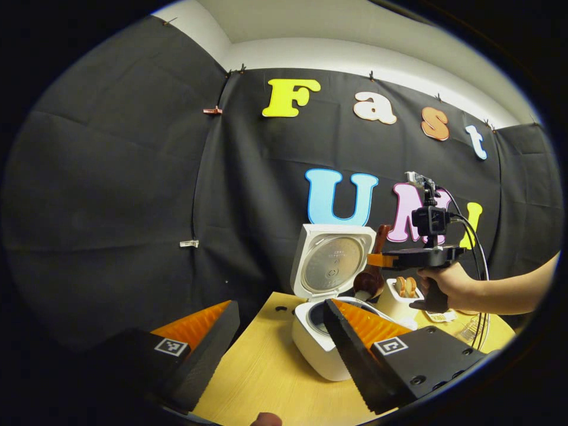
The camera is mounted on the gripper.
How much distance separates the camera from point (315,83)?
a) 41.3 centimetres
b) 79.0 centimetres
b
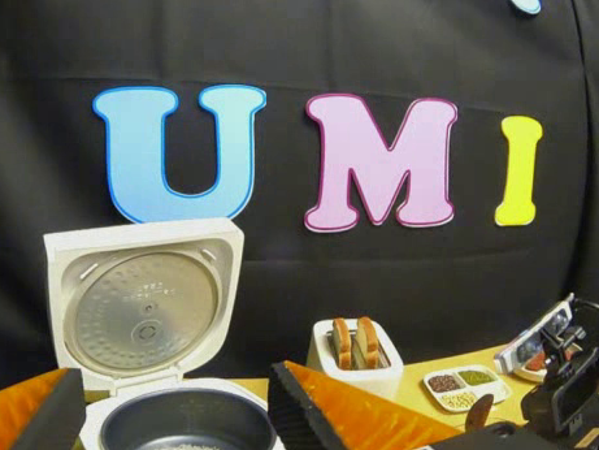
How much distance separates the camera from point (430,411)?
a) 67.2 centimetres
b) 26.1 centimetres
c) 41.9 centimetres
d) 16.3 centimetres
a
